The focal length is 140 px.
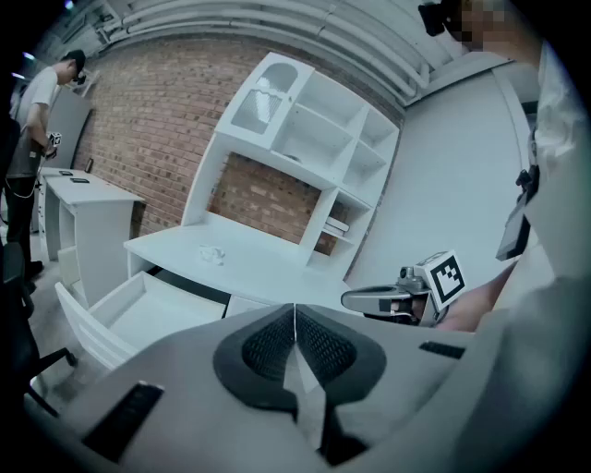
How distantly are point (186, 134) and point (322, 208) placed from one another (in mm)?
1129

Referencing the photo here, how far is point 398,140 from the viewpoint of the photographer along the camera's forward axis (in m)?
1.06

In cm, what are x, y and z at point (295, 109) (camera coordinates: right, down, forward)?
(0.5, -71.6, 63.7)

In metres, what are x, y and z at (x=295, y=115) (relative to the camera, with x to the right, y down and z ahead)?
(0.011, -0.721, 0.686)

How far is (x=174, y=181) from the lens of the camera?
2.635 feet

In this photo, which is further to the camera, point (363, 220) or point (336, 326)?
point (363, 220)

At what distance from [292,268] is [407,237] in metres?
0.86

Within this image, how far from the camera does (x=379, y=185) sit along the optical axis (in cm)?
80.1

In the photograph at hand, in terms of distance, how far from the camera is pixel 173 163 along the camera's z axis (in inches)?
30.26

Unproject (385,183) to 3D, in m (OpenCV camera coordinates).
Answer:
(0.866, -0.490, 1.143)

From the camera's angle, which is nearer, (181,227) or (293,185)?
(181,227)

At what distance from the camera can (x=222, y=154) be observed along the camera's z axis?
2.399ft

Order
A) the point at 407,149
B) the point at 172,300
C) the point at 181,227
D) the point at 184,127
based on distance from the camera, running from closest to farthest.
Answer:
the point at 172,300 < the point at 181,227 < the point at 184,127 < the point at 407,149

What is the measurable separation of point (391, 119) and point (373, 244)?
1320mm

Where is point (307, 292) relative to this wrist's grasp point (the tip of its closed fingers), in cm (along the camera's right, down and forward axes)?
(4.3, 17.6, 42.1)

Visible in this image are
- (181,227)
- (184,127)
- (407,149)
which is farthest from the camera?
(407,149)

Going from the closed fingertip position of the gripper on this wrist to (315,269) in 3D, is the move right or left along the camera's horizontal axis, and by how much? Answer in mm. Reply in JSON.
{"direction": "right", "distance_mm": 126}

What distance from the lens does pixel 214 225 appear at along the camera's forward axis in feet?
2.81

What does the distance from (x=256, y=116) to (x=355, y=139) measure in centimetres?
57.2

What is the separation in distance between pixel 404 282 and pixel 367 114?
3.609 feet

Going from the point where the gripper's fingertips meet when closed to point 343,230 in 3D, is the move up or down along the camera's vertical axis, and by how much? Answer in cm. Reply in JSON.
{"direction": "up", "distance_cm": 8.1}

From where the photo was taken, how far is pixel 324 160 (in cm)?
92.4

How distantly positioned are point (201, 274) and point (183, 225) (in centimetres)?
43.1

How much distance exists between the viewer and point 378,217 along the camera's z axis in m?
1.17

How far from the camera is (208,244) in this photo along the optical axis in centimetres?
56.8

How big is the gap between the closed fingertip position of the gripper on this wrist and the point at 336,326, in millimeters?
46

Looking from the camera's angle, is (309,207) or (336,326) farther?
(309,207)
